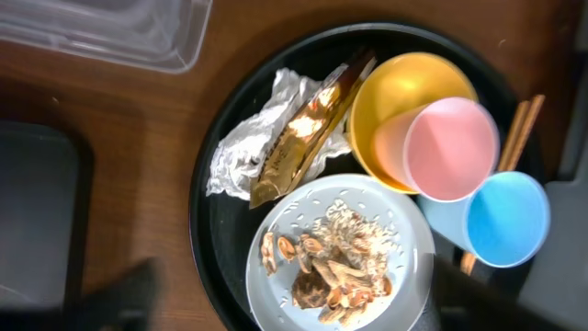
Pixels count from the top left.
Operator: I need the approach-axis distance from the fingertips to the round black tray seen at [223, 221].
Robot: 15.7 cm
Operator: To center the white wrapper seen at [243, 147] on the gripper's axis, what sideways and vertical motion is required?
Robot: 4.3 cm to the left, then 2.6 cm down
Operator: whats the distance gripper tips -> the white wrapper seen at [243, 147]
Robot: 17.5 cm
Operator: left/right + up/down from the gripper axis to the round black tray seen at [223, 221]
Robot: 6.6 cm to the left, then 9.7 cm down
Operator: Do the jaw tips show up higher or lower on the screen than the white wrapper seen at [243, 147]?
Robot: lower
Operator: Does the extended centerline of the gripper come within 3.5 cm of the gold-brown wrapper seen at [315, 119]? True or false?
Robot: true
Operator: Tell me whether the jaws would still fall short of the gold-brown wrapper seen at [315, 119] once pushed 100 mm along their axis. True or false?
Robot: true
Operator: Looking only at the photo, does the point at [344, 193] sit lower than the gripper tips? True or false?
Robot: false
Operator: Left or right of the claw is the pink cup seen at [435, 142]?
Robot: right
